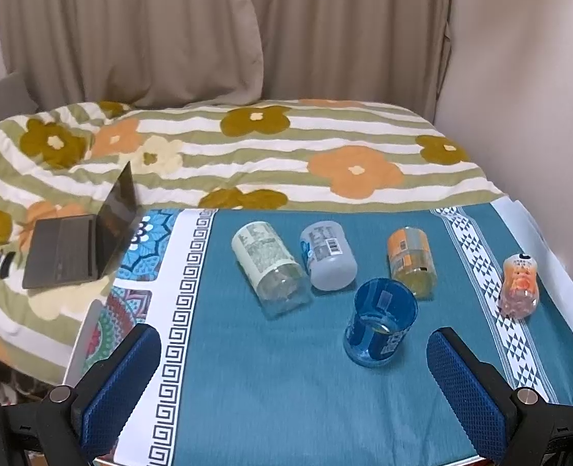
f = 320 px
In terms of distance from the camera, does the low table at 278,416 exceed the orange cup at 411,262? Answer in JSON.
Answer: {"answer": false}
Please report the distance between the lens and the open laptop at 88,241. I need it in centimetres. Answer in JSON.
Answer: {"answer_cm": 73.6}
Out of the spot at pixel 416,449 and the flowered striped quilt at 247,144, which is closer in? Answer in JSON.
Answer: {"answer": "spot at pixel 416,449"}
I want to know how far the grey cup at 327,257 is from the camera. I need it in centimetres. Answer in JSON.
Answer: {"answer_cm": 37.1}
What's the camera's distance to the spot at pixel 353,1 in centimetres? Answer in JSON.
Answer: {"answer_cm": 112.8}
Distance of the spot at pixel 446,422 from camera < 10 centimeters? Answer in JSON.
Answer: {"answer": false}
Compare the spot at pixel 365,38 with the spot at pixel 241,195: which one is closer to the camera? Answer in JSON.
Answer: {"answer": "spot at pixel 241,195"}
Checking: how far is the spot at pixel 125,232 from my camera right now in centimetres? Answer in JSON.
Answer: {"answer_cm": 76.8}
